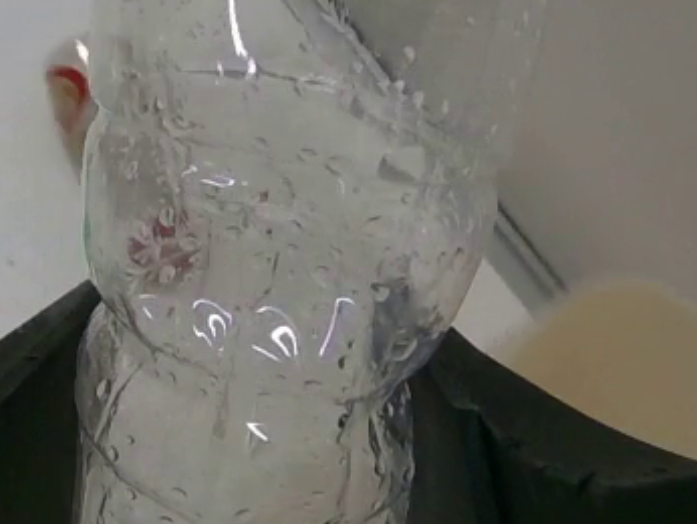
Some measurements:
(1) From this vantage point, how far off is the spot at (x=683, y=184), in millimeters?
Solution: roughly 506 millimeters
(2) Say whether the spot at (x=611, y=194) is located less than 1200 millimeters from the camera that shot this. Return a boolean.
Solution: true
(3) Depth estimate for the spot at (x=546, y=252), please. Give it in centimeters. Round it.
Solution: roughly 62 centimeters
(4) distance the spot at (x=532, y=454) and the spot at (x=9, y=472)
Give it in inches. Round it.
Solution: roughly 2 inches
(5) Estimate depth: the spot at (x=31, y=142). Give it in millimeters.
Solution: roughly 504 millimeters
